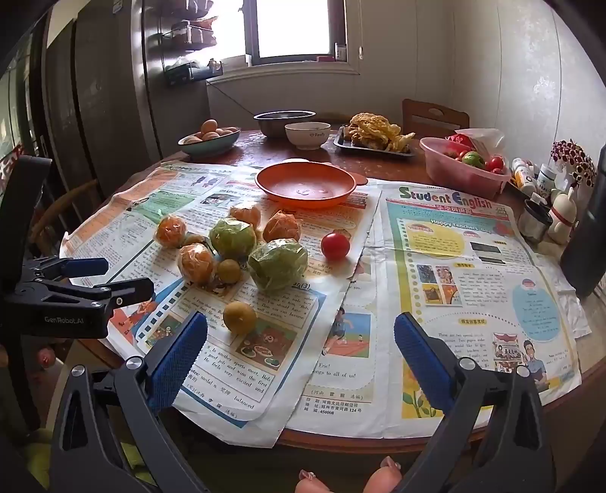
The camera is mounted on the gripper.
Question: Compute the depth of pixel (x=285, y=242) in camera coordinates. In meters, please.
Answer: 0.199

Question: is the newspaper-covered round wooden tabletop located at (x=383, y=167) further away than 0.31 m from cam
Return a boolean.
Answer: True

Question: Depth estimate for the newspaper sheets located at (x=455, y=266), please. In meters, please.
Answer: 0.223

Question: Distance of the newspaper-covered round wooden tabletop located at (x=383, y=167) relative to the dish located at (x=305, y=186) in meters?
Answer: 0.196

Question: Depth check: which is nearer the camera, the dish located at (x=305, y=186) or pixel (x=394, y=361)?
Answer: pixel (x=394, y=361)

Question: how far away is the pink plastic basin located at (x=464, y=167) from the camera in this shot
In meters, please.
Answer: 0.295

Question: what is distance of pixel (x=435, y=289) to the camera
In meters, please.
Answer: 0.202

